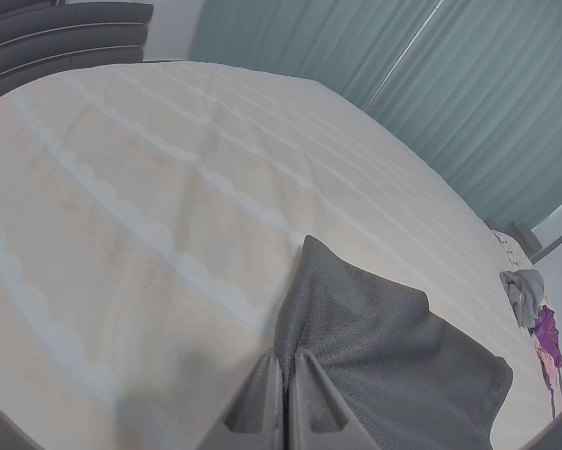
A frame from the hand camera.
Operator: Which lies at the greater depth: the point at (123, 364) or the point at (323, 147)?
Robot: point at (323, 147)
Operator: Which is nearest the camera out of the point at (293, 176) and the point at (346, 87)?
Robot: point at (293, 176)
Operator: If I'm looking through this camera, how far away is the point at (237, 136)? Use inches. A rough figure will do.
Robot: 9
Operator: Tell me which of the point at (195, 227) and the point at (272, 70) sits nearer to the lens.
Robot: point at (195, 227)
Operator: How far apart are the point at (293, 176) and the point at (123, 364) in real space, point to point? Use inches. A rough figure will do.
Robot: 8
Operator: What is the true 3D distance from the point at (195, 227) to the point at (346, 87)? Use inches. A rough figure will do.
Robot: 63
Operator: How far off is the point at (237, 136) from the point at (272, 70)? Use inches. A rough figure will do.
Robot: 64
